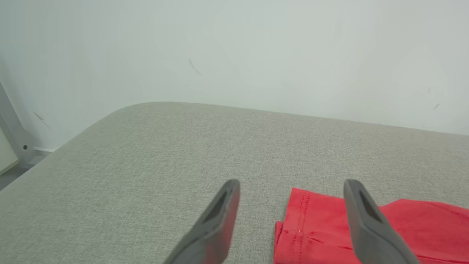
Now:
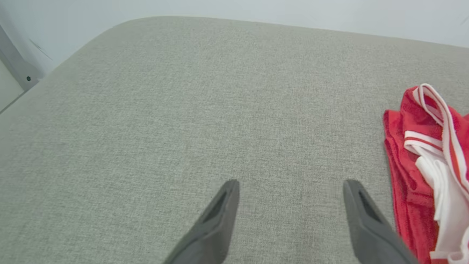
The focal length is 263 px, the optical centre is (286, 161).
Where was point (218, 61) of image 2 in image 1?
[217, 148]
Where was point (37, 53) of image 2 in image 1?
[39, 124]
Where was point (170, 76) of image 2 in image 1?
[172, 163]
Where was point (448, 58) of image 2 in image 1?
[423, 145]
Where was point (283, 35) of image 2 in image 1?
[276, 123]
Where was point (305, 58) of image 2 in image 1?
[296, 146]
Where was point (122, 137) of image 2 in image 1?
[122, 225]
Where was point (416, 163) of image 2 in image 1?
hidden
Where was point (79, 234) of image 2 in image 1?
out of view
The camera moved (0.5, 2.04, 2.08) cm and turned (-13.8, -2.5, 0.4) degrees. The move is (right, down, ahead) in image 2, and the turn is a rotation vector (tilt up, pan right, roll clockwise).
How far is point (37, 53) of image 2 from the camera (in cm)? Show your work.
In image 1: (39, 124)
Lens distortion: too large to triangulate
Estimated depth ≈ 64.5 cm
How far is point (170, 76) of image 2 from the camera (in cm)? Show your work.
In image 1: (172, 163)
Lens distortion: small
Corrected for the turn = (172, 163) rotated by (13.8, 2.5, -0.4) degrees = (182, 100)
Disparity in y = 100 − 76 = 24 px
Pixels from centre = 100 − 161 = -61 px
Depth = (focal length × move down − pixels from centre × move ahead) / disparity = (263 × 2.04 − (-61) × 2.08) / 24 = (536.52 − (-126.88)) / 24 = 663.4 / 24 = 27.6 cm
